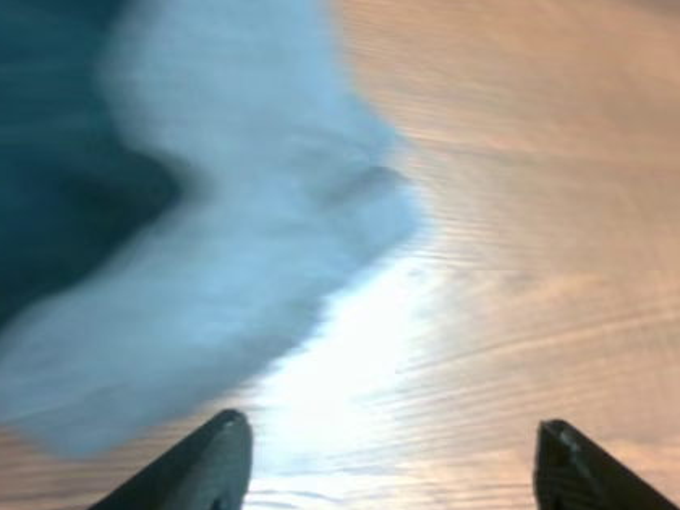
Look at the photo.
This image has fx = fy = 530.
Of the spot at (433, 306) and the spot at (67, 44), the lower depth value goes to the spot at (67, 44).
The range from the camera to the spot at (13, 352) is 0.204 meters.
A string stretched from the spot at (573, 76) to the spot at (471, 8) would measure 0.097 meters.
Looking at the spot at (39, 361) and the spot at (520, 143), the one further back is the spot at (520, 143).
